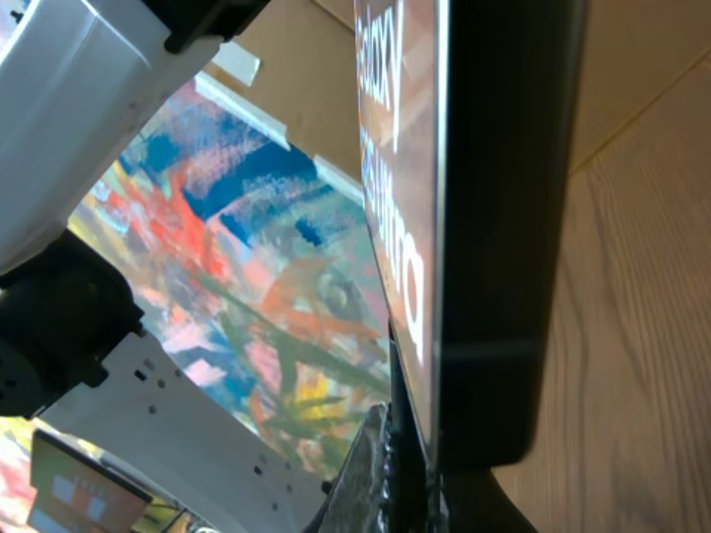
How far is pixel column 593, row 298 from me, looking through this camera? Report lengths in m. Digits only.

0.482

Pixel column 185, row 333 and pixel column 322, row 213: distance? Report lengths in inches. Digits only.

22.1

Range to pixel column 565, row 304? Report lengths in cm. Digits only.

52.4

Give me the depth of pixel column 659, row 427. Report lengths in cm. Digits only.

32.8

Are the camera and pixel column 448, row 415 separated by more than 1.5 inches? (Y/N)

Y

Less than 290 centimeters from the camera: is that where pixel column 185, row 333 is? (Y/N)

Y

